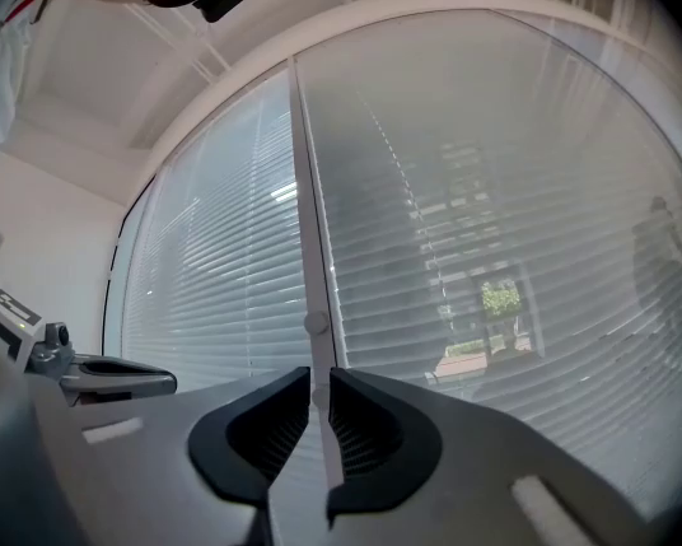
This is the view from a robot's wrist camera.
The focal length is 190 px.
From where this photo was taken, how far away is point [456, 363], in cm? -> 17.7 cm
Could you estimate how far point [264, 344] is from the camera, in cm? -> 27.1 cm
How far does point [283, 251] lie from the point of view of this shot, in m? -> 0.298 m
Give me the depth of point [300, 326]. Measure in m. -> 0.256 m
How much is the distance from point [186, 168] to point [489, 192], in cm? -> 95.8 cm
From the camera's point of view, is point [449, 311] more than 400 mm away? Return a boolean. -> false
